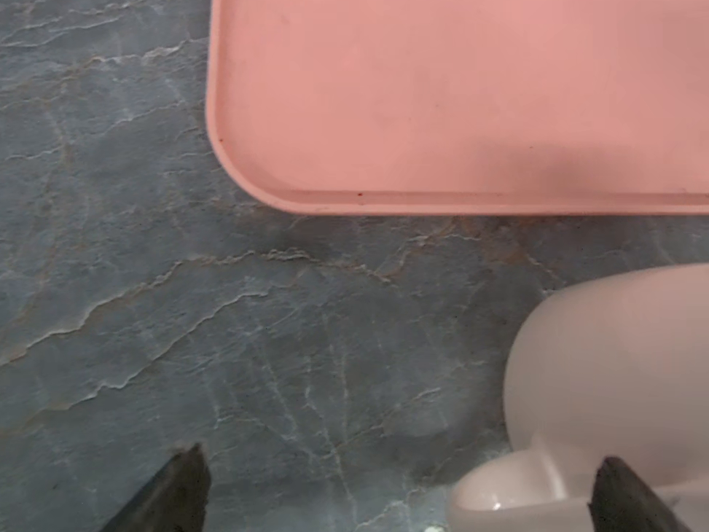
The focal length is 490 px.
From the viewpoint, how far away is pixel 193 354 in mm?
167

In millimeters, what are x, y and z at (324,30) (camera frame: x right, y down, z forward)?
(-11, -87, 184)

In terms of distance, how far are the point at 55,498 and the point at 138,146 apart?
0.337 feet

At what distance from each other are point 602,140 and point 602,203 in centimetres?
2.6

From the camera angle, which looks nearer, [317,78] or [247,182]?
[247,182]

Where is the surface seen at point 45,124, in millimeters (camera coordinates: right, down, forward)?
(-104, -46, 173)

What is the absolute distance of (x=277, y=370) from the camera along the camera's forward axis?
6.65 inches

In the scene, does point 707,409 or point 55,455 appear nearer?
point 707,409

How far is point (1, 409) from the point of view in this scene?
0.526 ft

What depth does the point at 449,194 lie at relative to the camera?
180mm

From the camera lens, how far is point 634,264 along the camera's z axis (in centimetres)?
18.7

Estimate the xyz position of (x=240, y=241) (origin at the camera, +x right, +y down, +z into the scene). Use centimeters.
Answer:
(-3.8, -0.9, 17.3)

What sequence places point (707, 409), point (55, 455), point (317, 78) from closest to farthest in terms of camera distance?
point (707, 409) < point (55, 455) < point (317, 78)

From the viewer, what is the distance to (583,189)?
186 millimetres

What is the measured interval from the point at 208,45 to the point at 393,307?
0.377 ft

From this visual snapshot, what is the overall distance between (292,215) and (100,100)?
0.077 m

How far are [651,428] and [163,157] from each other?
0.535 feet

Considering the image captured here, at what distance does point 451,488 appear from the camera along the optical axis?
169 mm

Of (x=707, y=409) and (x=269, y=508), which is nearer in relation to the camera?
(x=707, y=409)

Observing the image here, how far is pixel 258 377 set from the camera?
0.168 m

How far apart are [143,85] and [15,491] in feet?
0.404

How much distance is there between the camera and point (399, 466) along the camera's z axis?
16.8cm

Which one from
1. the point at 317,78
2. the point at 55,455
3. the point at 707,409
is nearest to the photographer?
the point at 707,409
